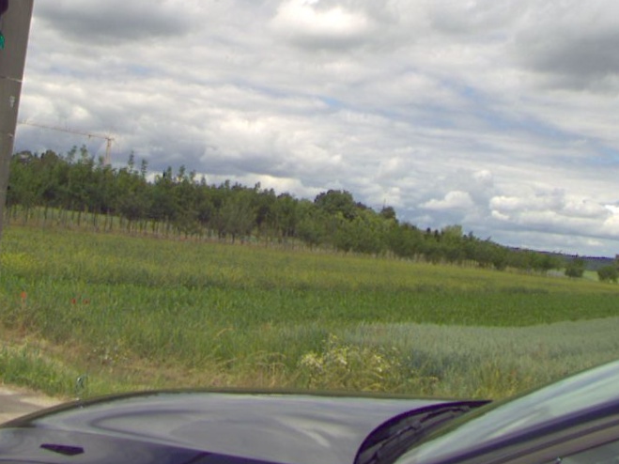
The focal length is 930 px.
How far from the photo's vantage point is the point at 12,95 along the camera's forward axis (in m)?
7.22

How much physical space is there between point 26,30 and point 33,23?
0.69 feet

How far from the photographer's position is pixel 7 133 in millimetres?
7236

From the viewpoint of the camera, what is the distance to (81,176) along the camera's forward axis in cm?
6582

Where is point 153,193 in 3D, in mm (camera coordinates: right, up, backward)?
(-12417, 2983, -71735)

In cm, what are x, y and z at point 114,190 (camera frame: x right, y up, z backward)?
(-1504, 311, -6915)

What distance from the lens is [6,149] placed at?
7.24m

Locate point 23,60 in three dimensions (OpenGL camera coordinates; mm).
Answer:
(-2349, 1350, -7306)

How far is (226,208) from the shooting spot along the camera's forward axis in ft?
256

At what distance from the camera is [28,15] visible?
7250mm

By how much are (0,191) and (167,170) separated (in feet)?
237

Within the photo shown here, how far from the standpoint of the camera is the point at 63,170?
67.3 metres

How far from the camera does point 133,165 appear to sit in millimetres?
74473

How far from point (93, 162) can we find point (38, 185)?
6235 mm

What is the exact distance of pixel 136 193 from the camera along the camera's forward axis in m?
73.9
